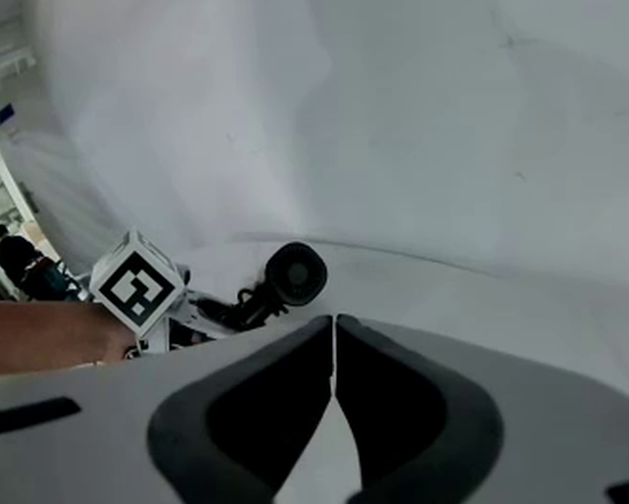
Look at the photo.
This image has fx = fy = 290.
Operator: Find the real distance, not the image one, between the hair dryer at [295, 271] and the point at [202, 118]. Give it in m. Return JSON.
Robot: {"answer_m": 0.456}
Operator: Could you estimate how far the hair dryer at [295, 271] is from the camera? Give it in m. Return JSON.
Robot: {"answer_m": 0.352}
Operator: Give the depth of the point at [565, 261] relative to the camera. Give it in m. Return JSON.
Robot: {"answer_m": 0.308}
Operator: What depth would a depth sensor at the camera report for the point at [439, 10]? Give it in m. Return JSON.
Robot: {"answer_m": 0.210}
Operator: Checking: how far is the point at [362, 135] from my camera right now? Give it in m. Return JSON.
Robot: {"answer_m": 0.376}
Operator: Camera-to-point at [515, 92] range? Give it in m. Return JSON.
Robot: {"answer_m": 0.220}
Operator: Give the depth of the point at [221, 231] relative to the camera. Give it in m. Return JSON.
Robot: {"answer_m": 0.889}
Operator: In this picture, how far from the camera is the point at [405, 309]? Give it in m. Return JSON.
Robot: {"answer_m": 0.425}
